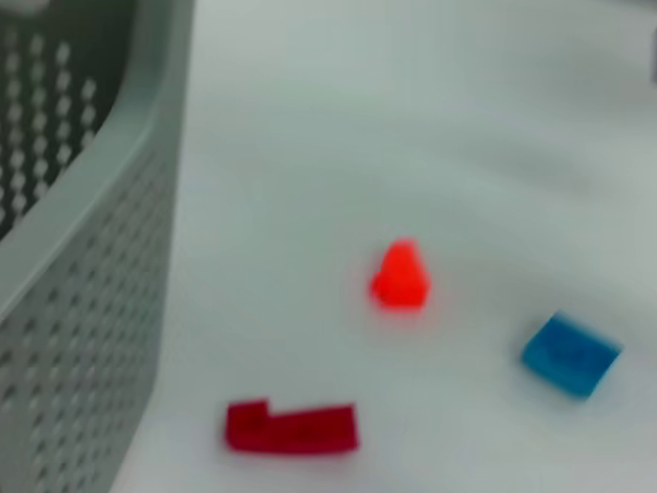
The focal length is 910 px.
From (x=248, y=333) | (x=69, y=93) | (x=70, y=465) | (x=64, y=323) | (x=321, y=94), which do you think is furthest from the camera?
(x=321, y=94)

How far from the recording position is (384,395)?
0.370m

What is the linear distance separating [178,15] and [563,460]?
236 mm

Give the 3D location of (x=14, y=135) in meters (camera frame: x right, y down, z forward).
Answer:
(-0.118, -0.042, 0.337)

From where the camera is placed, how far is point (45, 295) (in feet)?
0.627

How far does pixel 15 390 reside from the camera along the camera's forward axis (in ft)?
0.620

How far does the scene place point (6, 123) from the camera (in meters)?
0.334

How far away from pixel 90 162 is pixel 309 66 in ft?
1.341

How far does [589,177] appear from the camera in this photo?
20.94 inches

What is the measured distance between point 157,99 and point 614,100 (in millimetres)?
469

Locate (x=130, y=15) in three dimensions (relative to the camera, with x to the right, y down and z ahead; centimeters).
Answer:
(-6.3, -7.4, 28.9)

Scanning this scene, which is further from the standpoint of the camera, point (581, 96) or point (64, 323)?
point (581, 96)

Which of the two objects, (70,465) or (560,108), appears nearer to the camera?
(70,465)

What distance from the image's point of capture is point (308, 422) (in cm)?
33.7

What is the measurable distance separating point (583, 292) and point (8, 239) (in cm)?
33.3

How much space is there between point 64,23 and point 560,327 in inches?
9.43

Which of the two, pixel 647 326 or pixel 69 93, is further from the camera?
pixel 647 326

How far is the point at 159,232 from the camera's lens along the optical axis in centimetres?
27.3

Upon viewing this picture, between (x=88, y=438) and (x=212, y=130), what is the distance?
0.281 metres

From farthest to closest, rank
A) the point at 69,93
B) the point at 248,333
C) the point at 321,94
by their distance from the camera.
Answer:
the point at 321,94 → the point at 248,333 → the point at 69,93

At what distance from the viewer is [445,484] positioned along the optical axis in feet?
1.114

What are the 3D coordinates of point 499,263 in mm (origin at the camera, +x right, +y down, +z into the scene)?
(84, 8, 453)

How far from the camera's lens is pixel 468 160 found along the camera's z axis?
526 mm
